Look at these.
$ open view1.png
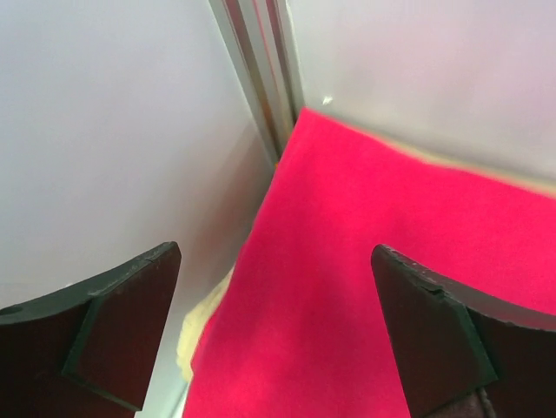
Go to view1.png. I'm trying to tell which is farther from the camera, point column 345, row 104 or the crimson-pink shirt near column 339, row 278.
point column 345, row 104
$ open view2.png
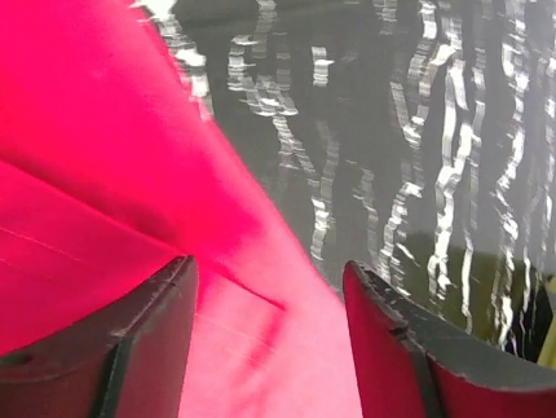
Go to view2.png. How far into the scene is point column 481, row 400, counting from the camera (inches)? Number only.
2.1
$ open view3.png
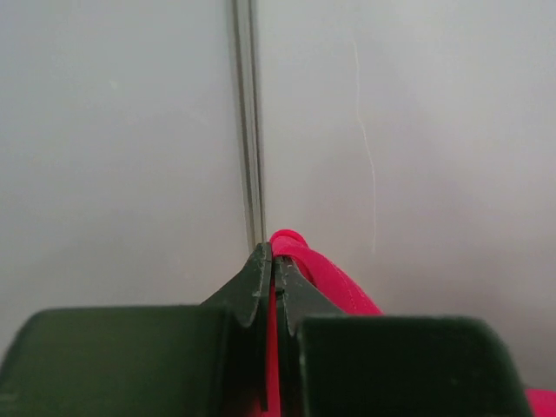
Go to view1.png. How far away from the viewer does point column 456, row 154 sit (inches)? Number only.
9.8
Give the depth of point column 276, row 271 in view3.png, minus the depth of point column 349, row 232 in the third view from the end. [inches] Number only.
-4.7
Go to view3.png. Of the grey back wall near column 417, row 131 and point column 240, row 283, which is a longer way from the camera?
grey back wall near column 417, row 131
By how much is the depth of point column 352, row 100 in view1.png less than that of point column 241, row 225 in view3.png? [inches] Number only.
15.5
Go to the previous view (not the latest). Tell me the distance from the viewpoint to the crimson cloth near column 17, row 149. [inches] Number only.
4.6
